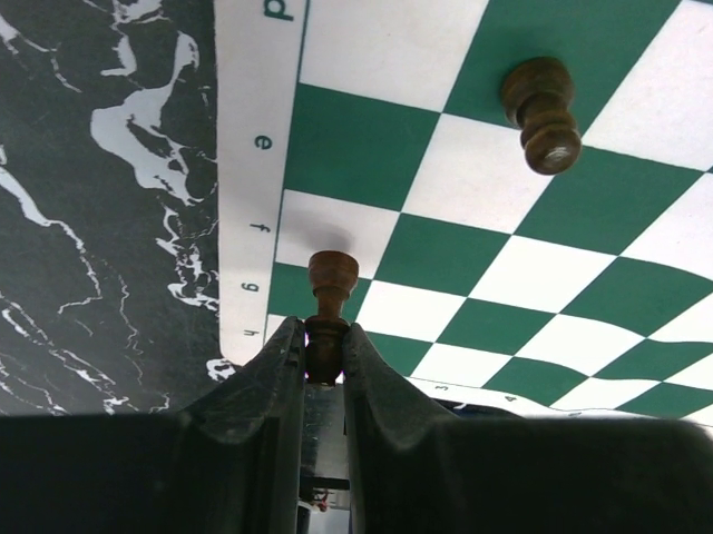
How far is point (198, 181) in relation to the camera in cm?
14.8

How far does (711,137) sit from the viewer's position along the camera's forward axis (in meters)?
0.124

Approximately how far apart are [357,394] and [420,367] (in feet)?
0.500

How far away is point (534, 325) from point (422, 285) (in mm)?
52

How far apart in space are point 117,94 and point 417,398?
0.356 ft

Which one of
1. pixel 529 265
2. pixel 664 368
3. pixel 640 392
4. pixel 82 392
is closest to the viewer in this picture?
pixel 529 265

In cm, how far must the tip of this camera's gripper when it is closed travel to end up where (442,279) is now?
5.3

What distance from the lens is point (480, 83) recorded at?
0.380 feet

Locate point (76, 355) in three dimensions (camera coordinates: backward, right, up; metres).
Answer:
(-0.257, -0.156, -0.049)

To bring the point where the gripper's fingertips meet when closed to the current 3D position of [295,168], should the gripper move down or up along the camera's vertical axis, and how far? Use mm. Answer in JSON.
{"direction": "up", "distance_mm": 48}

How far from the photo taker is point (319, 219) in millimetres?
157

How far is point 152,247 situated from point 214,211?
0.114 feet

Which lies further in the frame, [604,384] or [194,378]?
[194,378]

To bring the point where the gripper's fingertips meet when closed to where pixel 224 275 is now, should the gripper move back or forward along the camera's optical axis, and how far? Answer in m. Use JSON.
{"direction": "forward", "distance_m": 0.036}

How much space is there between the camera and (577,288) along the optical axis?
176mm

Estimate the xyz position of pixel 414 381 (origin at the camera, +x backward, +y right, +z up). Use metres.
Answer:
(-0.246, 0.029, -0.058)

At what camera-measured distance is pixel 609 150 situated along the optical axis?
0.422 ft

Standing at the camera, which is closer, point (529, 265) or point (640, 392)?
point (529, 265)

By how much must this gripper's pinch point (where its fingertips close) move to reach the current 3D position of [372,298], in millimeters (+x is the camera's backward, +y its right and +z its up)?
(-42, 16, 7)

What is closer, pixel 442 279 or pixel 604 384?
pixel 442 279

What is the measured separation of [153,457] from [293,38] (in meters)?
0.101

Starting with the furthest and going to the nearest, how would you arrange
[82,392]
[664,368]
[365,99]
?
[82,392], [664,368], [365,99]

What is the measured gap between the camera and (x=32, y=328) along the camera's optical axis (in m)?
0.236

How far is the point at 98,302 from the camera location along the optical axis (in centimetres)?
21.0

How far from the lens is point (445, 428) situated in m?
0.034

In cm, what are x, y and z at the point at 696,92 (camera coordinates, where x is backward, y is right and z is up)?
(-11.4, 7.8, 4.0)

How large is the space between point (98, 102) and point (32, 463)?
4.82 inches
